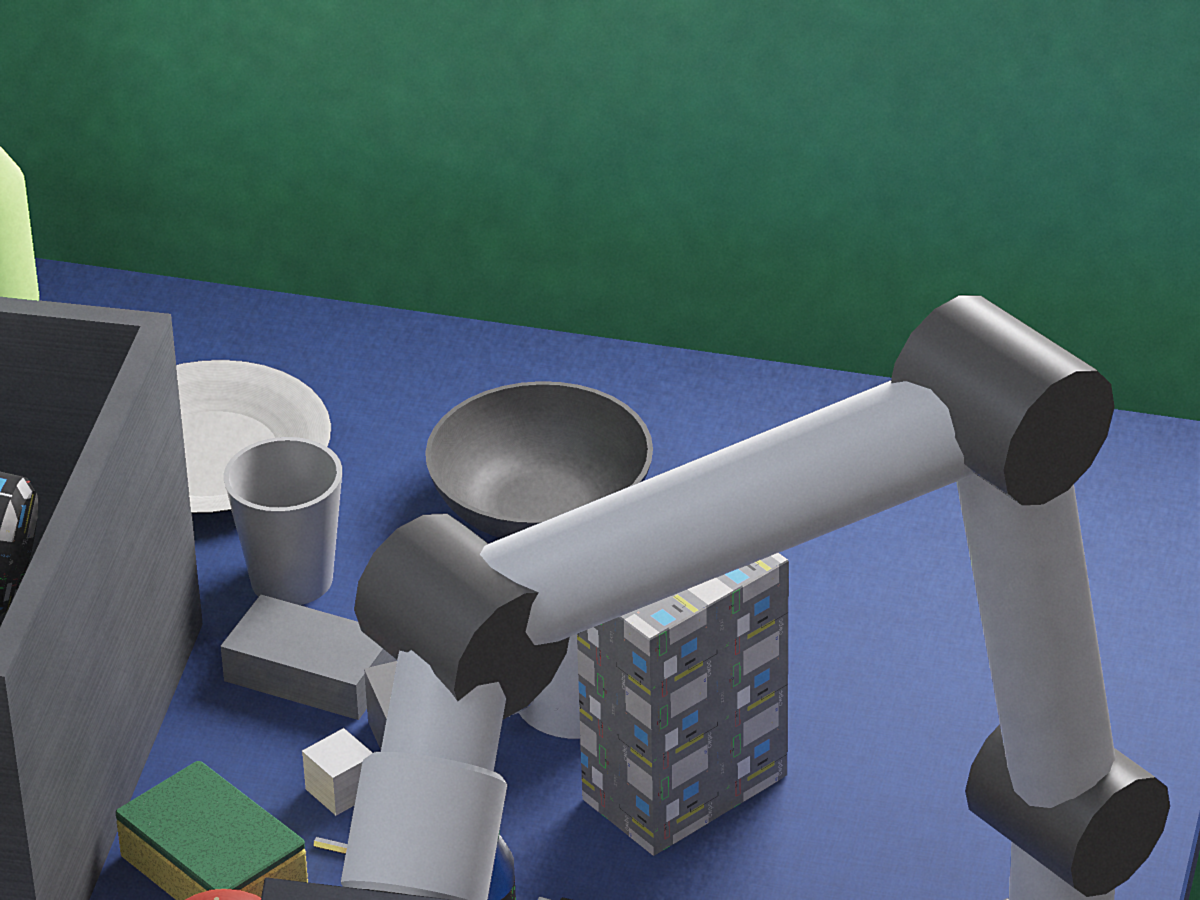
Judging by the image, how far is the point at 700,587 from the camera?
2.276 metres

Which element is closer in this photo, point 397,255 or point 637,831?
point 637,831

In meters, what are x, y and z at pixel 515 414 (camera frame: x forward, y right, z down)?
(2.603, -0.050, -0.021)

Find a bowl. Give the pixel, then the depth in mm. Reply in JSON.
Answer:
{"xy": [535, 453], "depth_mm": 2602}

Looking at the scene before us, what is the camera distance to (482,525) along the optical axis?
251.4 cm

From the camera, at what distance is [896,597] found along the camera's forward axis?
8.212 ft

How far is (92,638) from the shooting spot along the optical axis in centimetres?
227.7

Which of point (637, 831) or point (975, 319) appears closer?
point (975, 319)

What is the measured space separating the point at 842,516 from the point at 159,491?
0.537 metres

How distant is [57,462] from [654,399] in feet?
1.329

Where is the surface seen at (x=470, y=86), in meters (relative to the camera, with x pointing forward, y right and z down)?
(2.726, -0.081, -0.226)

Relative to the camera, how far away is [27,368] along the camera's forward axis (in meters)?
2.388

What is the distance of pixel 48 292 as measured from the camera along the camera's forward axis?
2753 millimetres

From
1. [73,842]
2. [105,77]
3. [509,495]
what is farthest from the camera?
[105,77]

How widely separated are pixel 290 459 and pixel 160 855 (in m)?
0.293

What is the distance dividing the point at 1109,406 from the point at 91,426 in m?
0.675

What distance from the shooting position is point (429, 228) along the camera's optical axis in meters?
2.803

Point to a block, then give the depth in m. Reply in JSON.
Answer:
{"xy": [334, 770], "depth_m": 2.357}

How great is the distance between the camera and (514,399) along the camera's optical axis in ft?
8.531
